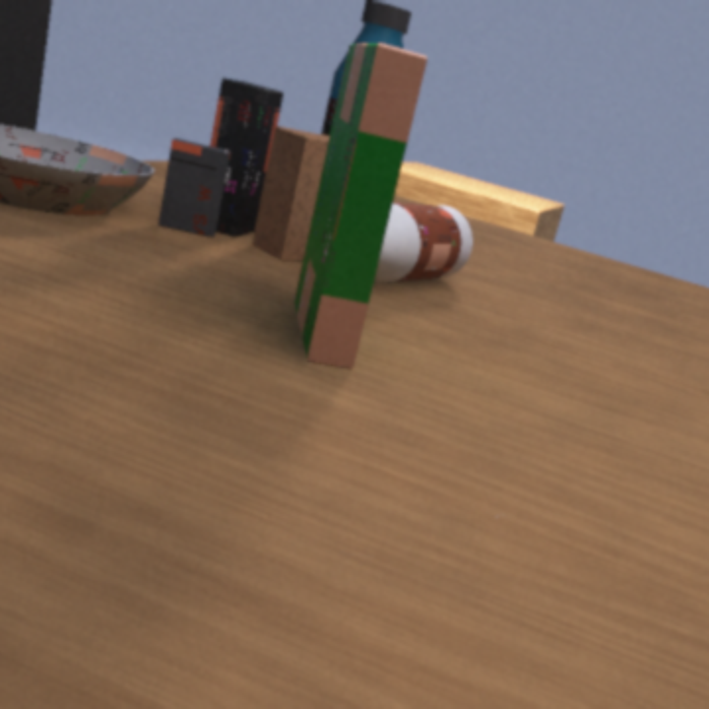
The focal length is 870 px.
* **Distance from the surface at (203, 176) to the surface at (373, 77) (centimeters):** 21.7cm
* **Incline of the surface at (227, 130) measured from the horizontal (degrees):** 90°
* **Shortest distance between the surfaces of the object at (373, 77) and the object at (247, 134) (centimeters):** 12.7cm
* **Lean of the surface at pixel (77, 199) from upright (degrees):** 41°
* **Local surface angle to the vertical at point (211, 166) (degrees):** 0°
